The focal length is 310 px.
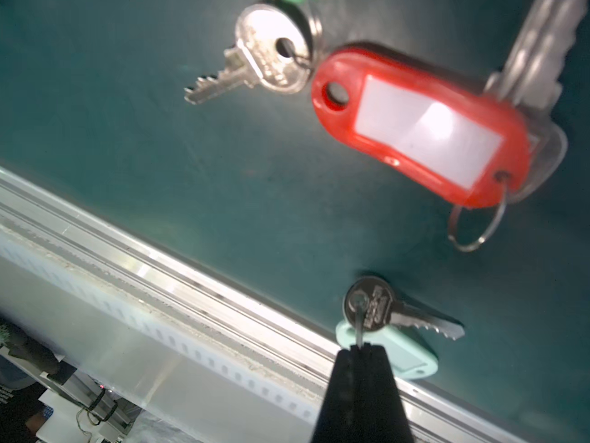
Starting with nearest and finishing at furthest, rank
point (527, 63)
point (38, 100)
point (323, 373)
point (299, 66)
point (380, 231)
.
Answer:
point (527, 63) → point (299, 66) → point (380, 231) → point (38, 100) → point (323, 373)

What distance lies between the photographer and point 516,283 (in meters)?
0.082

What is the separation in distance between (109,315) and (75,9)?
0.750 ft

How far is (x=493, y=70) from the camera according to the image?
0.177 ft

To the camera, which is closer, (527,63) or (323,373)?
(527,63)

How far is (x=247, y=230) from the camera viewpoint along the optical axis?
4.90 inches

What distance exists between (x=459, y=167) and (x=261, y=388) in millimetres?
213

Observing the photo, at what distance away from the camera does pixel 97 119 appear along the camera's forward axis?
12.2 cm

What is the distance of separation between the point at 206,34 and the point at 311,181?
0.148ft

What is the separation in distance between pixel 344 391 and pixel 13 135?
0.173 m

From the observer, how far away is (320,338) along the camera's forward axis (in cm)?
15.3

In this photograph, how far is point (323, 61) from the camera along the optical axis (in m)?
0.067

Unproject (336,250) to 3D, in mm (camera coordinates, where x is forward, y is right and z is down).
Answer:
(109, 16, 9)

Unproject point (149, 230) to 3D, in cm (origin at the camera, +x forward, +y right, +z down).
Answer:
(15.8, -6.6, 0.3)

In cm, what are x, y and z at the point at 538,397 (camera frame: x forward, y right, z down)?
(11.1, 9.6, 6.5)

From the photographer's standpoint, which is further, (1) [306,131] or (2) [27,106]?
(2) [27,106]

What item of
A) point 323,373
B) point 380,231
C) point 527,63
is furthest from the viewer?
point 323,373

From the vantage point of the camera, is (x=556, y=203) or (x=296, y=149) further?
(x=296, y=149)

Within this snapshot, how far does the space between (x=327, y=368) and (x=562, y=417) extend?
0.106 meters

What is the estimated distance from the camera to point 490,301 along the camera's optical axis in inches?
3.59

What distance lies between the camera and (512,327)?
0.309ft

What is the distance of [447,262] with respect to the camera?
89 millimetres

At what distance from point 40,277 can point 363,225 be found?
0.289m
